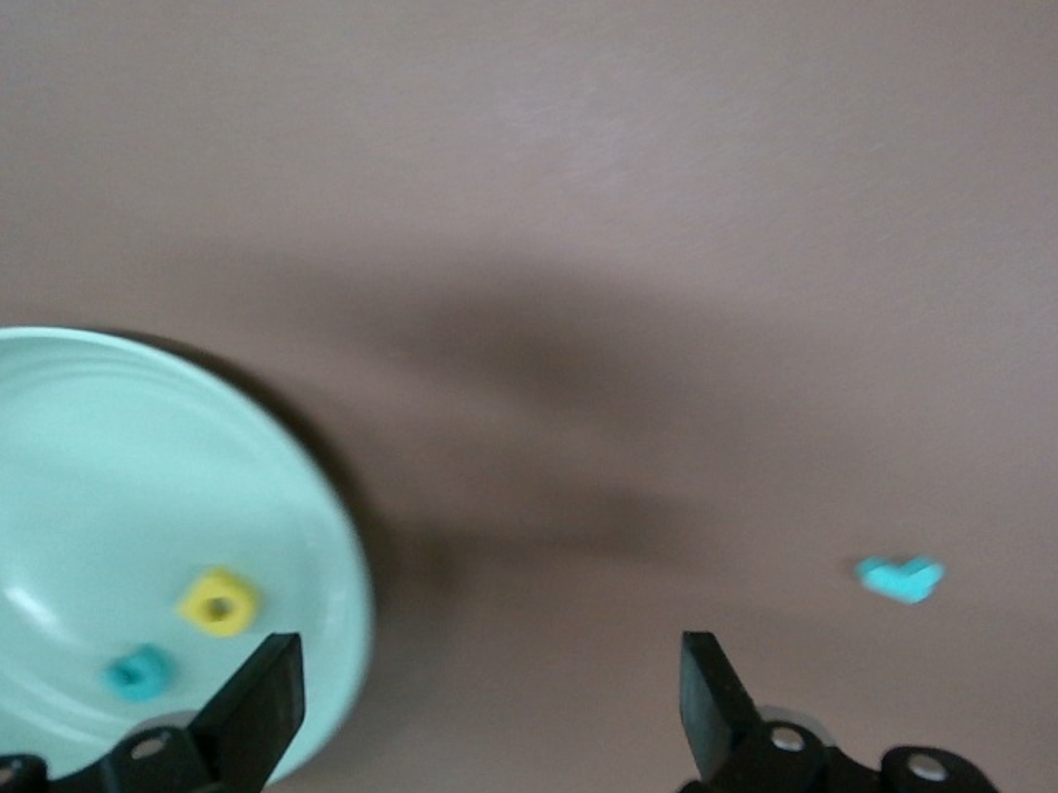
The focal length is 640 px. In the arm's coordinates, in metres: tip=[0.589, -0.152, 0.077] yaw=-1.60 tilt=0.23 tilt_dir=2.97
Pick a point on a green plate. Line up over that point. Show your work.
Green plate: at (100, 479)
Where the gripper would land: (513, 499)
Gap right in the picture ≈ -0.157 m
Gap up in the picture ≈ 0.010 m
Picture right, in the arm's axes = (cos(yaw), sin(yaw)) = (cos(-1.60), sin(-1.60)) = (-0.029, -1.000)
Picture up, in the arm's axes = (-sin(yaw), cos(yaw)) = (1.000, -0.029)
Move = gap right * picture right + gap up * picture up = -0.157 * (-0.029, -1.000) + 0.010 * (1.000, -0.029) = (0.015, 0.157) m
New position = tip + move = (0.589, -0.152) + (0.015, 0.157) = (0.604, 0.005) m
Distance to move = sqrt(0.015^2 + 0.157^2) = 0.158 m
Lined up to begin with (within 0.02 m)? 0.158 >= 0.02, so no
